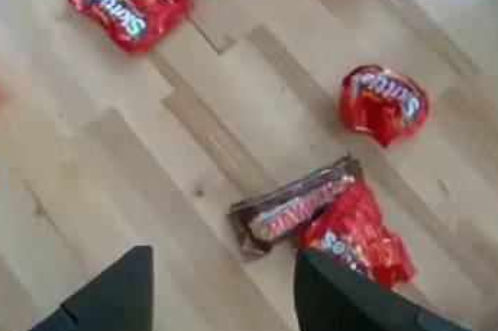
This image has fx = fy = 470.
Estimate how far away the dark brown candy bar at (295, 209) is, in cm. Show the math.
True size ≈ 7.8 cm
Opposite edges: (236, 234), (342, 190)
Apparent size = √((342 - 236)² + (234 - 190)²) = 115 px
Distance from the camera = focal length · true size / apparent size = 470 · 7.8 / 115 = 31.9 cm
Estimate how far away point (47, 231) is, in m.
0.351
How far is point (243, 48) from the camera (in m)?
0.363
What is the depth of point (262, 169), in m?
0.349
